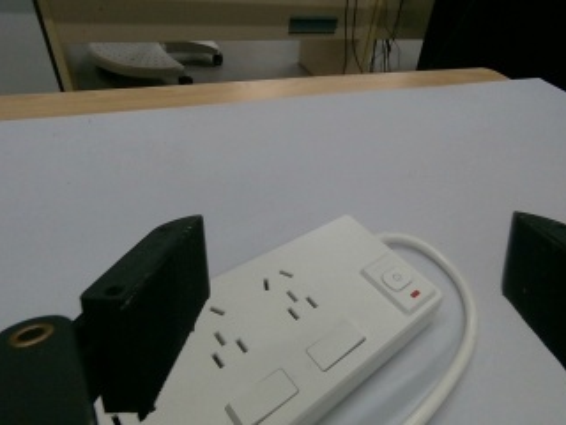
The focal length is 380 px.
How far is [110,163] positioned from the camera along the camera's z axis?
318 mm

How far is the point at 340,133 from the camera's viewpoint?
15.57 inches

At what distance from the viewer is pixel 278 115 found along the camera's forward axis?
409mm

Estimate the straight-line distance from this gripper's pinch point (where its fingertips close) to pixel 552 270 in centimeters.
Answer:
5.1

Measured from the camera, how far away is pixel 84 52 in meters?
1.78

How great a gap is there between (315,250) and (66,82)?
1359 millimetres

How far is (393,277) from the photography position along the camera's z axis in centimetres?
22.0

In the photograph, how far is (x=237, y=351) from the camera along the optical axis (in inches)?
7.12

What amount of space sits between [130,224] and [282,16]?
53.99 inches

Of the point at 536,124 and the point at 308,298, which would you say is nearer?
the point at 308,298

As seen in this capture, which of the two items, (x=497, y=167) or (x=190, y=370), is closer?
(x=190, y=370)

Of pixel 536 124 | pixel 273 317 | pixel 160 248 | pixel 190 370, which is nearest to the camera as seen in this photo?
pixel 160 248

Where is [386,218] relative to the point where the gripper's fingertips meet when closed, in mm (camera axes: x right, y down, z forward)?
(63, -2, 188)

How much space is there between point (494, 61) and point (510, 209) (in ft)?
2.81

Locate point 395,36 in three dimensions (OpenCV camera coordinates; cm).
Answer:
(48.3, -75.6, 160.4)

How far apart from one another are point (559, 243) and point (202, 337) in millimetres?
154

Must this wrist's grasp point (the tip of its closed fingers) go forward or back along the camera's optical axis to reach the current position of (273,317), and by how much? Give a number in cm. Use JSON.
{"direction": "forward", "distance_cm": 8.4}

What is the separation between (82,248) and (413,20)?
1.72 m

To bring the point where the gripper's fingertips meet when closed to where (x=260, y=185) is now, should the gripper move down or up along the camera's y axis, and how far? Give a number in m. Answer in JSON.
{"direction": "up", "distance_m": 0.029}

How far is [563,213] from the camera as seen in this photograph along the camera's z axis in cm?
32.9

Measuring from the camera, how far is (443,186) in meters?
0.34

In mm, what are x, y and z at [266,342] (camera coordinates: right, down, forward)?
(-8, 63, 185)

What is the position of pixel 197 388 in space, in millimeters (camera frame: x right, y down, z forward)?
(-36, 75, 167)

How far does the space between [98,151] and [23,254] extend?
114mm

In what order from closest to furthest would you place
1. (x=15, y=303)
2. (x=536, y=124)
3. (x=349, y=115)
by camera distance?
(x=15, y=303), (x=349, y=115), (x=536, y=124)

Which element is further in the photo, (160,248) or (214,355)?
(214,355)

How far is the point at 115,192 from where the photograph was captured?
293 mm
